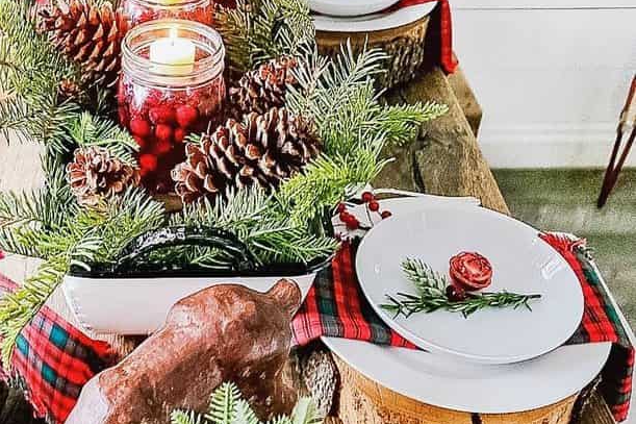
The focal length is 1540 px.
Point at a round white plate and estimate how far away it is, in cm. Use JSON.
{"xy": [477, 376], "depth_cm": 149.2}
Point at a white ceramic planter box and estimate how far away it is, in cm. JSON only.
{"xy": [149, 298], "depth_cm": 149.6}
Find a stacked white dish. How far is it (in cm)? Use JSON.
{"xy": [483, 337], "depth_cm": 152.3}
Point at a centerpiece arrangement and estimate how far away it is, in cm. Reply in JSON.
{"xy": [154, 78], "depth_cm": 148.1}
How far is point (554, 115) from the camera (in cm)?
322.2
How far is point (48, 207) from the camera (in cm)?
140.6
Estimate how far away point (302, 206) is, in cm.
137.7
